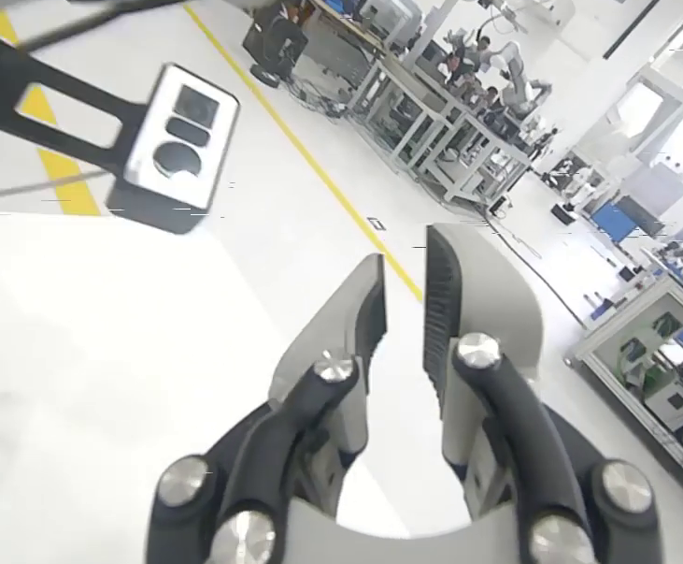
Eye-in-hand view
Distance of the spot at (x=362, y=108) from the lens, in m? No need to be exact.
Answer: 4.17m.
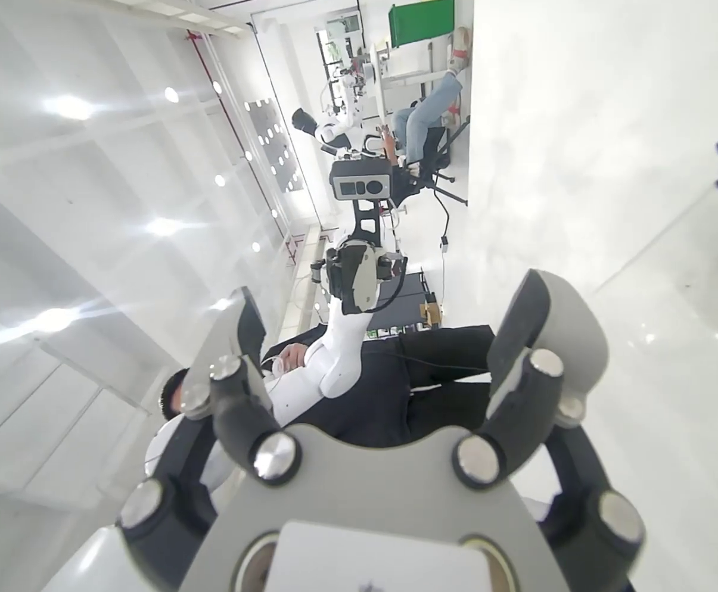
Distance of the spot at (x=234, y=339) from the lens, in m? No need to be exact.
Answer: 0.09m.
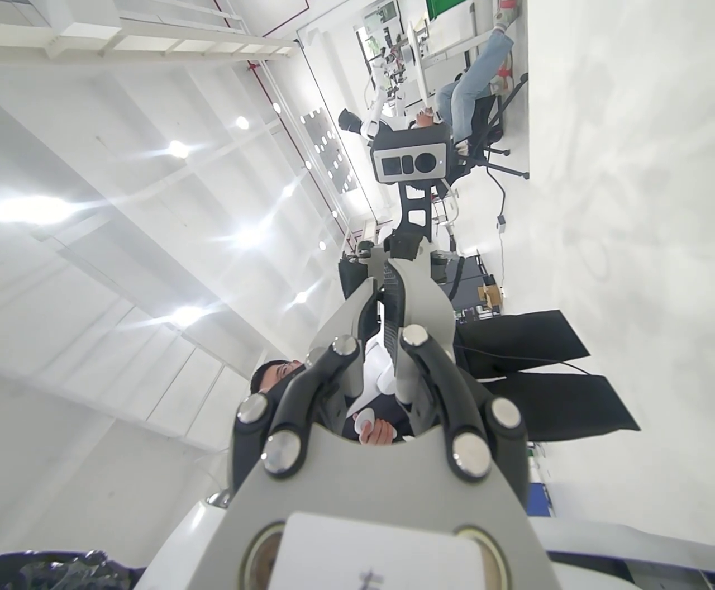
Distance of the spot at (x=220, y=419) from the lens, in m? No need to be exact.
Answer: 4.31m.
